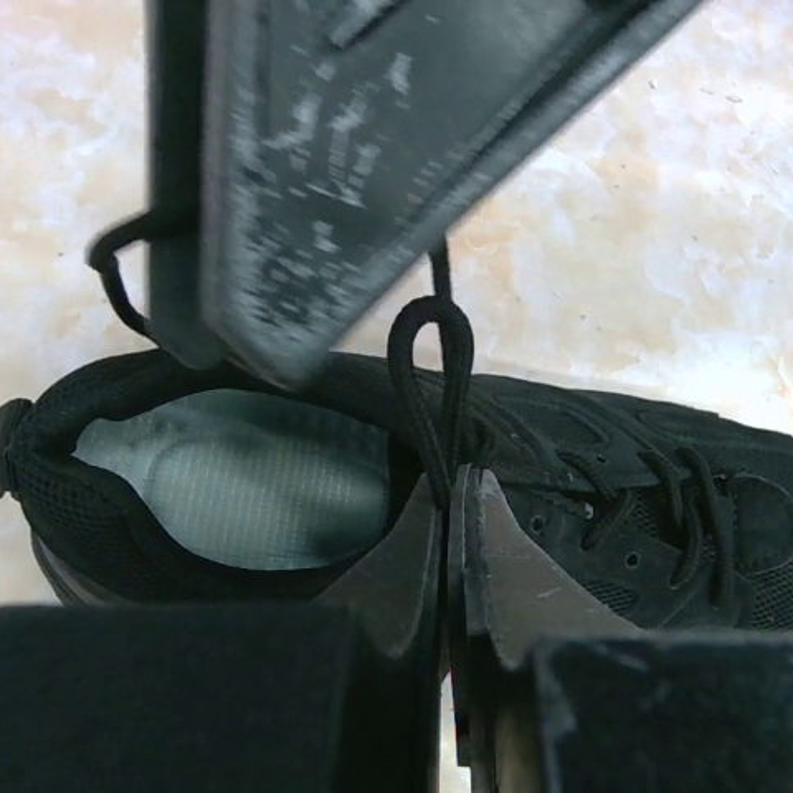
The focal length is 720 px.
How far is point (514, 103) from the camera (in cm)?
8.6
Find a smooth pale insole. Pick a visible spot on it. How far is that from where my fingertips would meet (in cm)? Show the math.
Where the fingertips would meet: pixel (459, 489), depth ≈ 14.9 cm
Smooth pale insole: pixel (255, 470), depth ≈ 19.5 cm
Ahead = object depth − fingertip depth = 19.5 − 14.9 = 4.6 cm
Right of the fingertips ≈ -5.6 cm
Down from the fingertips ≈ 0.1 cm
Total distance = √(ahead² + right² + down²) = √(4.6² + (-5.6)² + 0.1²) = 7.2 cm
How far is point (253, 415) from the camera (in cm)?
19.4
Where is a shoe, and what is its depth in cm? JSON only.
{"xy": [712, 524], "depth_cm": 19.6}
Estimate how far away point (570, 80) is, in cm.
8.4
